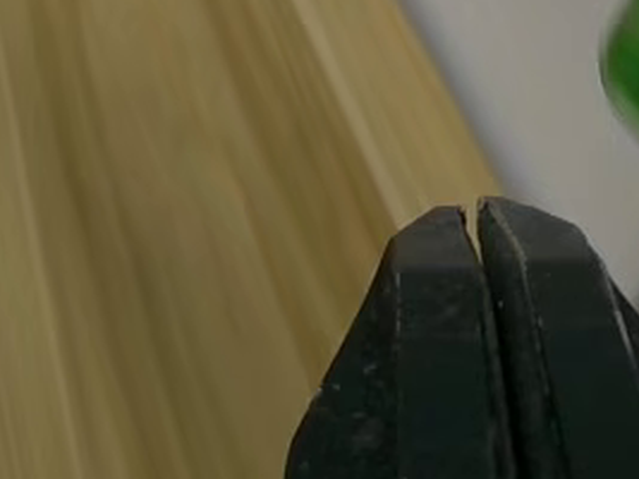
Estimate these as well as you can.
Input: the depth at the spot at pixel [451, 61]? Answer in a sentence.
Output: It's 43.3 cm away.
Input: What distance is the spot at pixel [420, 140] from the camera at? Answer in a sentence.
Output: The depth is 41.2 cm.
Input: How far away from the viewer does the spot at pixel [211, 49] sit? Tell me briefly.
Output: Somewhere near 42.5 cm.
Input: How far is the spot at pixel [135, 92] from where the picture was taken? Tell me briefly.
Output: Roughly 40.1 cm.
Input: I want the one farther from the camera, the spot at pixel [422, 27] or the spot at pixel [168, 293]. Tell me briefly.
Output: Looks like the spot at pixel [422, 27].
